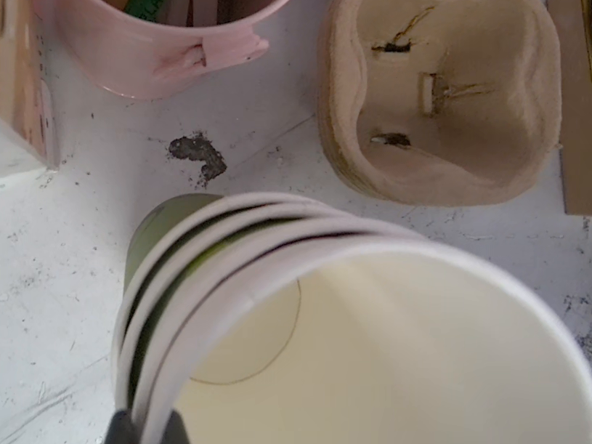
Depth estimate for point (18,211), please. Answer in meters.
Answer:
Roughly 0.220 m
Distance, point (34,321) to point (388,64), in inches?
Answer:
Roughly 8.7 in
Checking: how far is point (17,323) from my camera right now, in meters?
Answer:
Roughly 0.224 m
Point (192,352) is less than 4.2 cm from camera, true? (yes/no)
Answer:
No
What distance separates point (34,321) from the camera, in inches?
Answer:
Roughly 8.9 in
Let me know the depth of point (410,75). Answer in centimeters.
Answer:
Roughly 28.3 cm
